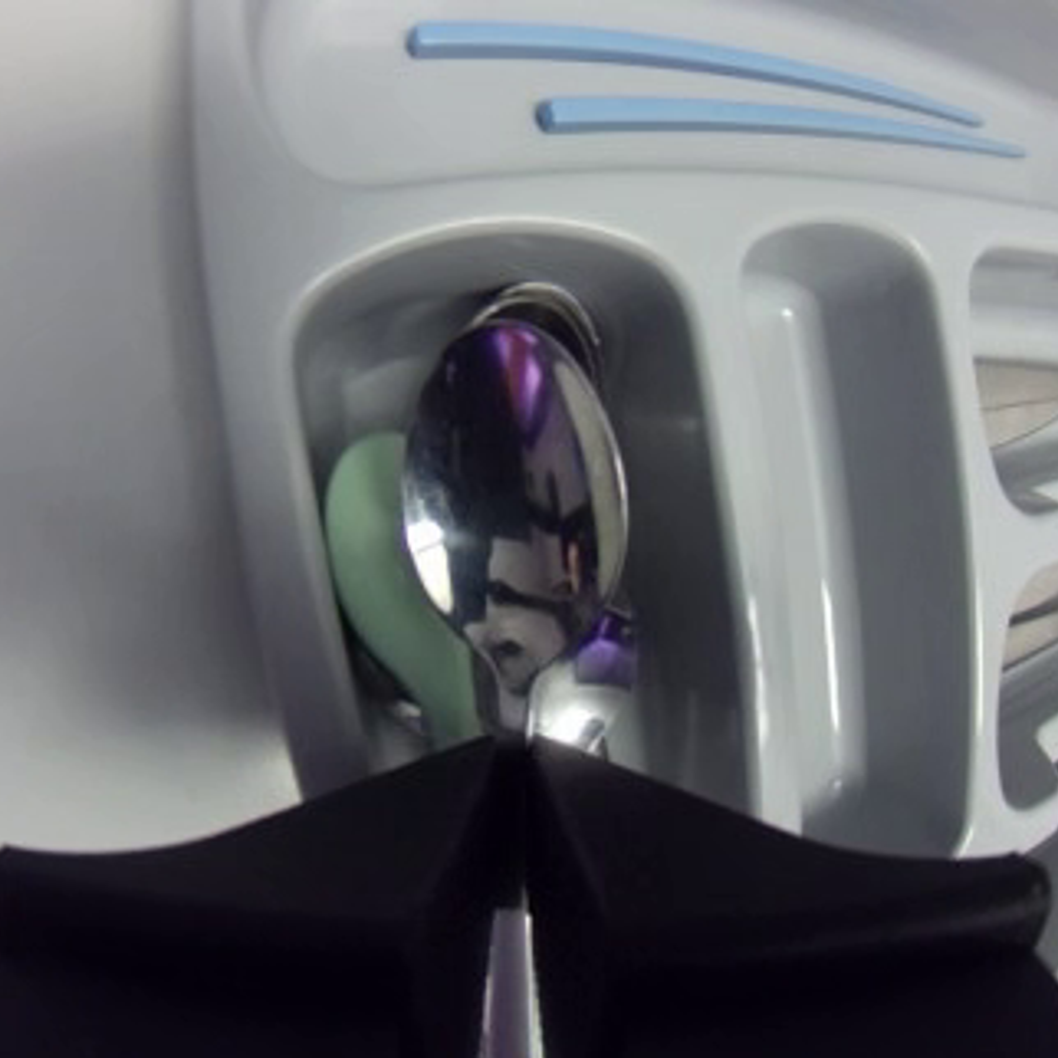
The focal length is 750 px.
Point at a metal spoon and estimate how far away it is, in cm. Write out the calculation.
Location: (510, 481)
Opposite edges: (405, 524), (625, 524)
Apparent size = 625 − 405 = 220 px
True size ≈ 3.1 cm
Distance from the camera = focal length × true size / apparent size = 750 × 3.1 / 220 = 10.6 cm
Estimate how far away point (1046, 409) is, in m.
0.181
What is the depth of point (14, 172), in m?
0.104
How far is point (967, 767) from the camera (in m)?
0.125
